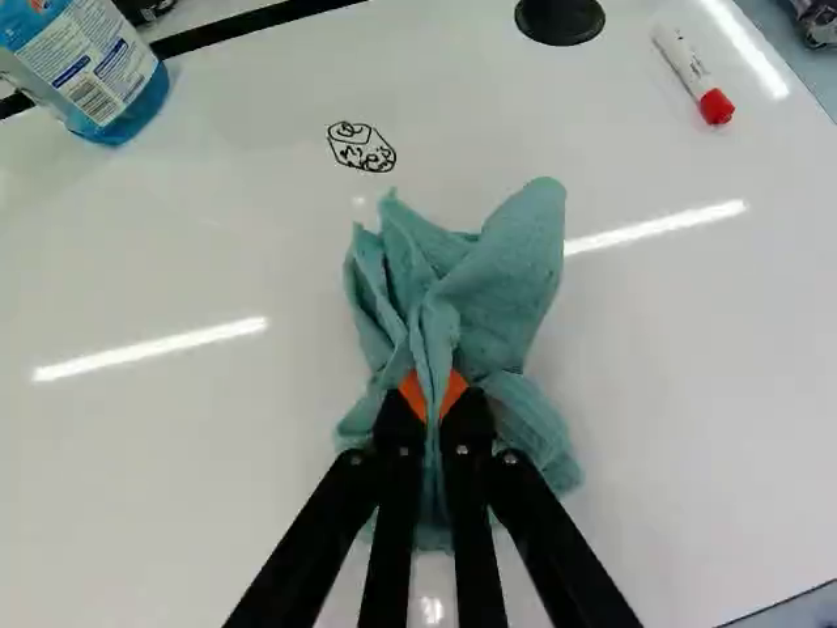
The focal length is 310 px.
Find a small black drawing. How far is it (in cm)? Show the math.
Position in the image: (362, 148)
Opposite edges: (328, 143), (393, 151)
Apparent span = sqrt((393 - 328)^2 + (151 - 143)^2) = 65 px
Actual span ≈ 6.2 cm
Depth = focal length * actual span / apparent span = 310 * 6.2 / 65 = 29.6 cm
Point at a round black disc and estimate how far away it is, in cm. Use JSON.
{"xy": [560, 20], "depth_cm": 30.4}
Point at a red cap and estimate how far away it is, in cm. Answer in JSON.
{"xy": [716, 107], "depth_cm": 25.2}
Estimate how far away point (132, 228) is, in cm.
27.4
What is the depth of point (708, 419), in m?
0.203
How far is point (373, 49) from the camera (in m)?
0.311
